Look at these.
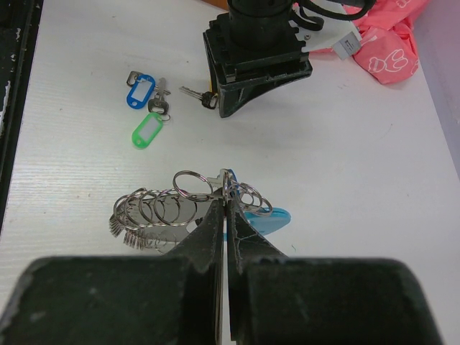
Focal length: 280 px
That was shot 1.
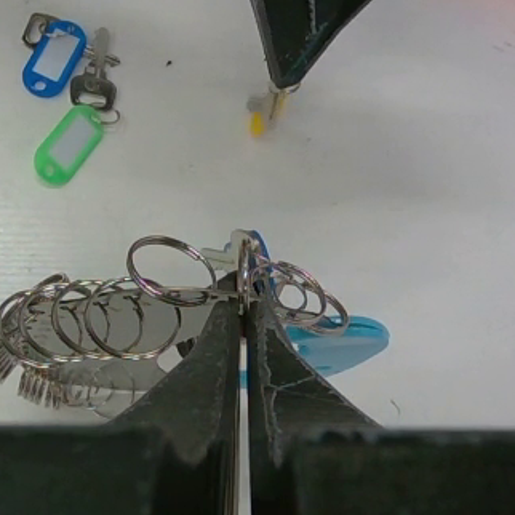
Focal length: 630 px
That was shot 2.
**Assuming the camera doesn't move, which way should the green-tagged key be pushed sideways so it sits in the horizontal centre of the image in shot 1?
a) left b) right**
b

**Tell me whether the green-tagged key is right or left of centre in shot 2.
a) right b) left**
b

